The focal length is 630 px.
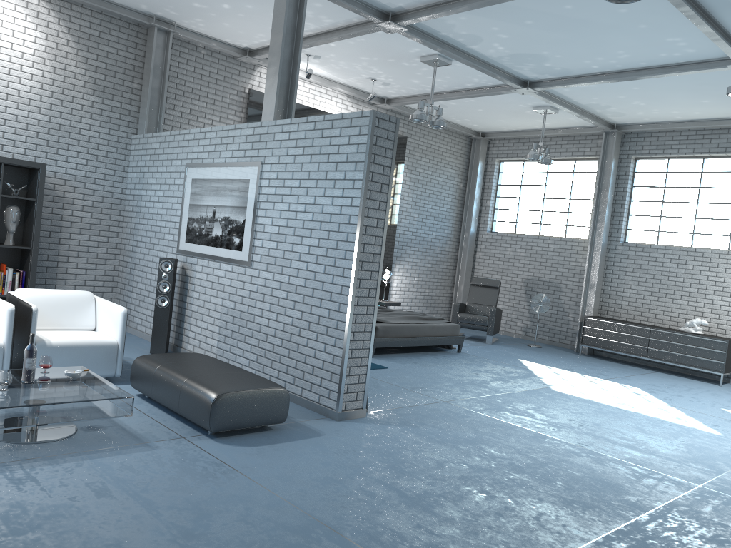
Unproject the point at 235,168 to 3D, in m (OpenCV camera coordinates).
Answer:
(-1.30, -1.06, 6.36)

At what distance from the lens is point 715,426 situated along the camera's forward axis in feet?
21.4

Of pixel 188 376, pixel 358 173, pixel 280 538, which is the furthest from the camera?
pixel 358 173

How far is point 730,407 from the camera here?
765 centimetres

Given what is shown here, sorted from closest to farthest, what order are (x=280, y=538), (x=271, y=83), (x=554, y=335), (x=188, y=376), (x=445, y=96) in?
(x=280, y=538) < (x=188, y=376) < (x=271, y=83) < (x=445, y=96) < (x=554, y=335)

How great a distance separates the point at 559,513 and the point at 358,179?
2.83m

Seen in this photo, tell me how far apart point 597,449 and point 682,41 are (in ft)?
14.8

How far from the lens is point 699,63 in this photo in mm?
7332

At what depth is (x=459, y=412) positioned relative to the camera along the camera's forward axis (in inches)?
231

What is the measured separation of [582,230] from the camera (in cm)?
1168

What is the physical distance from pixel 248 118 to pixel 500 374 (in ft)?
16.6

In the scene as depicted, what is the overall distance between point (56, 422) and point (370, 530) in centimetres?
198

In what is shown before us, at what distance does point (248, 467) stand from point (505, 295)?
30.8 feet

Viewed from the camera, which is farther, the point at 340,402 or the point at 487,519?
the point at 340,402

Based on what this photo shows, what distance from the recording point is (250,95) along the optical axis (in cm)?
919

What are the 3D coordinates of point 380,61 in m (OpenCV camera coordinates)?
(0.20, -2.96, 8.82)

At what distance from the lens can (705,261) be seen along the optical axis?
9.96m

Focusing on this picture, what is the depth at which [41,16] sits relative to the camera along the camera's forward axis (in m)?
7.34

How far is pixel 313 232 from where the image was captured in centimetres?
545

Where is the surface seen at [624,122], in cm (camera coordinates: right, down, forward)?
(435, -255, 1065)

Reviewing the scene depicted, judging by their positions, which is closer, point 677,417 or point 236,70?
point 677,417

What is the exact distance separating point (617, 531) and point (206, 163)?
17.0 feet

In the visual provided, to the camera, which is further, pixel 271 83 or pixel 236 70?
pixel 236 70
